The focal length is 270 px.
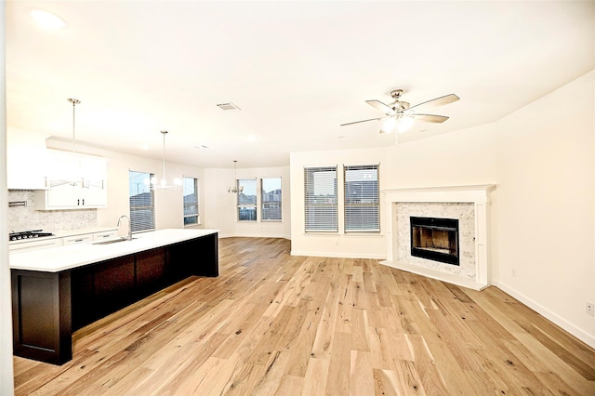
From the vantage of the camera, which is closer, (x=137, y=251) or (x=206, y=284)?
(x=137, y=251)

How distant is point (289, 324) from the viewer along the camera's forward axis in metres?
3.04

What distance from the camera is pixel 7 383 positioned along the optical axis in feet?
3.93

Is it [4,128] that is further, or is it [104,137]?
[104,137]

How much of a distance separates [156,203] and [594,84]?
336 inches

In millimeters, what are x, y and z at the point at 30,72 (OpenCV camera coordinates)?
(-2435, -1139, 2426)

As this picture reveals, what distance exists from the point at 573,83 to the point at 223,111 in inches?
153

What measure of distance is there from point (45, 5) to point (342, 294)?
4.16 metres

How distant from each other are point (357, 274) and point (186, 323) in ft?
10.0

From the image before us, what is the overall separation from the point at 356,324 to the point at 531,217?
263 centimetres

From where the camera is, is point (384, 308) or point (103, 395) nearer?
point (103, 395)

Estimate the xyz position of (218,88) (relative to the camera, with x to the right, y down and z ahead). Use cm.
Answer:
(-84, -115, 281)

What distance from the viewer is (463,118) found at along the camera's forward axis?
3.99 metres

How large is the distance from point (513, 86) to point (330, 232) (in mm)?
4440

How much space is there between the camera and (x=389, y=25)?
1.82m

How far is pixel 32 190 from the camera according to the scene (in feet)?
15.0

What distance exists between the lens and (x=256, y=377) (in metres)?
2.14

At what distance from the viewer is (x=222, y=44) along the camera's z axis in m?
2.02

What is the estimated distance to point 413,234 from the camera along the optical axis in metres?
5.61

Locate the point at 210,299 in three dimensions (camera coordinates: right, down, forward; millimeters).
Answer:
(-1243, 1456, 3809)

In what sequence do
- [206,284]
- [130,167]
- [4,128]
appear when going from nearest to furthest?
[4,128] → [206,284] → [130,167]

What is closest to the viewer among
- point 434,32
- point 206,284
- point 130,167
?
point 434,32

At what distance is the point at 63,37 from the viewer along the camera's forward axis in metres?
1.92
